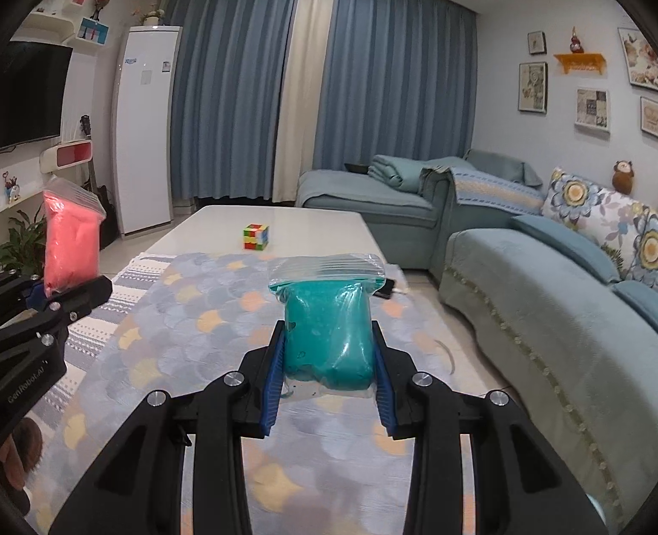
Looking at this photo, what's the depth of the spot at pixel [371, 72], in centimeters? 177.5 cm
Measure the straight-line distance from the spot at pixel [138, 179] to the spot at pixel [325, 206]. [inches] 59.1 in
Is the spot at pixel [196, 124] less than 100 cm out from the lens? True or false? False
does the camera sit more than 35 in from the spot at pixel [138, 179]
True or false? True
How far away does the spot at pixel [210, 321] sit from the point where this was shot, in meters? 0.407 m
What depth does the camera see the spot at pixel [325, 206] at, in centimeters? 119.8 cm
